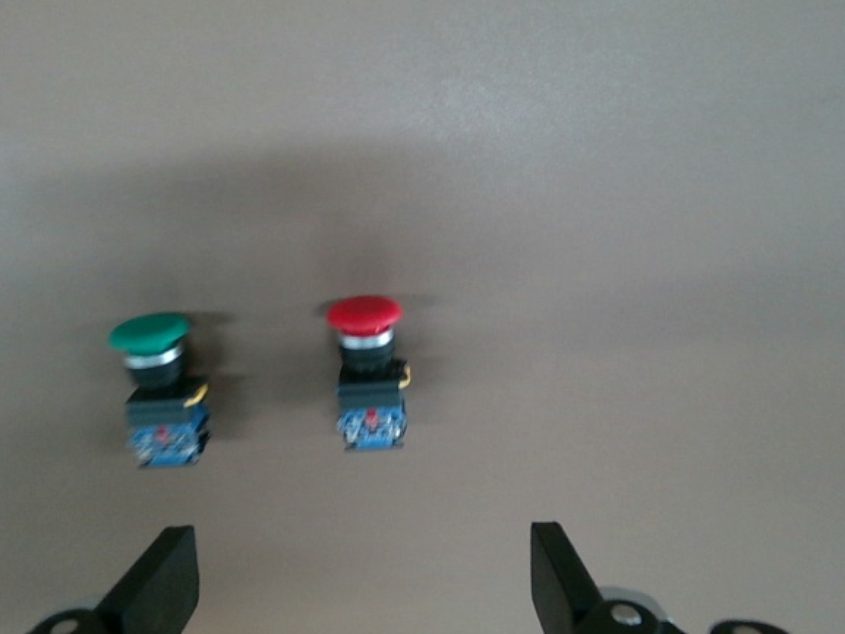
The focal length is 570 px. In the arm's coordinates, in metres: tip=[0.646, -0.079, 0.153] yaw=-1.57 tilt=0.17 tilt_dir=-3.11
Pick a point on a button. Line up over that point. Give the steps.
Button: pixel (366, 357)
Spot straight below the gripper: (376, 365)
Gap right in the picture ≈ -0.005 m
Gap up in the picture ≈ 0.004 m
Picture right, in the arm's axes = (cos(yaw), sin(yaw)) = (cos(-1.57), sin(-1.57)) = (0.001, -1.000)
Picture up, in the arm's axes = (-sin(yaw), cos(yaw)) = (1.000, 0.001)
Move = gap right × picture right + gap up × picture up = -0.005 × (0.001, -1.000) + 0.004 × (1.000, 0.001) = (0.004, 0.005) m
Goal = tip + move = (0.646, -0.079) + (0.004, 0.005) = (0.650, -0.074) m
Distance to move = √(0.004² + 0.005²) = 0.006 m
Already lined up (within 0.02 m)? 0.006 < 0.02, so yes
